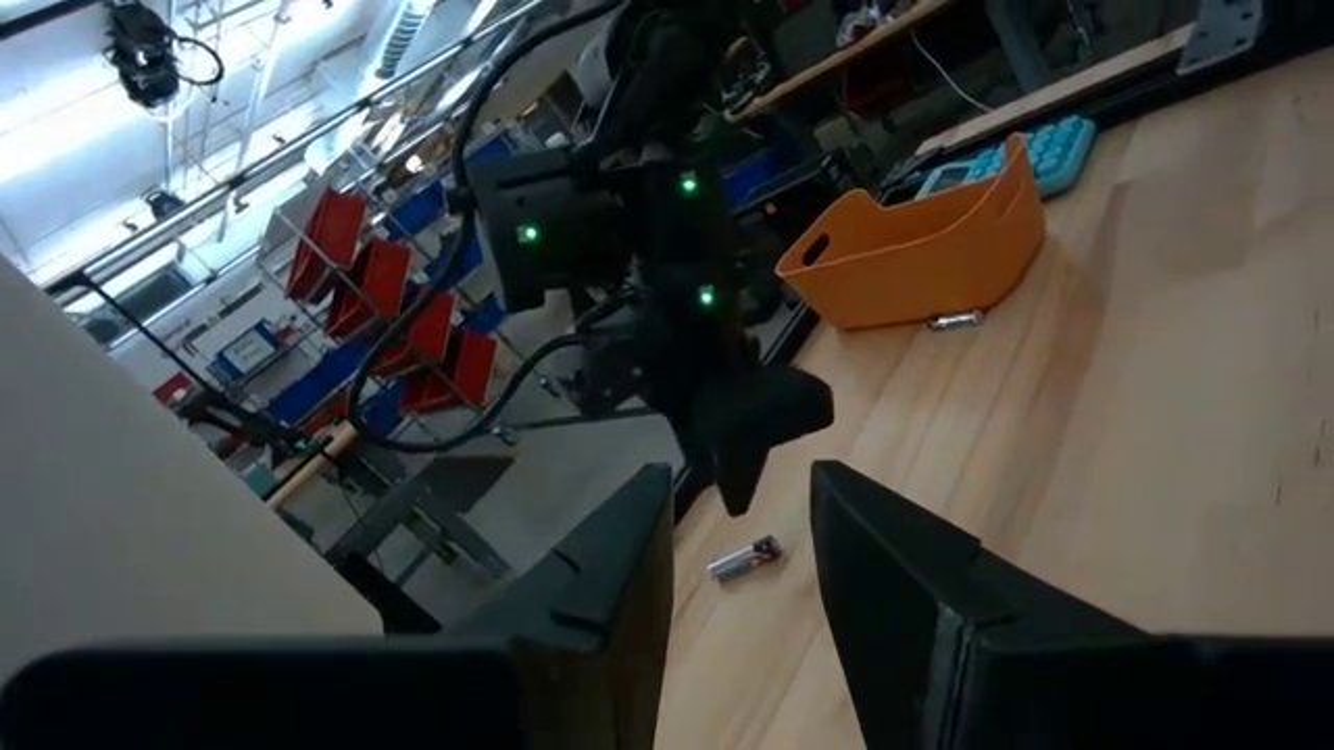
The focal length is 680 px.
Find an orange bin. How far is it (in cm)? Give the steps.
Location: (920, 248)
Edge pixels: (797, 293), (1043, 207)
Size in pixels = √((1043 - 797)² + (293 - 207)²) = 261 px
True size ≈ 20.2 cm
Distance = focal length · true size / size in pixels = 680 · 20.2 / 261 = 52.6 cm
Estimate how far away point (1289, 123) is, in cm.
45.2
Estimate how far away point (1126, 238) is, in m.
0.466
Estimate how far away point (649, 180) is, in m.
0.336
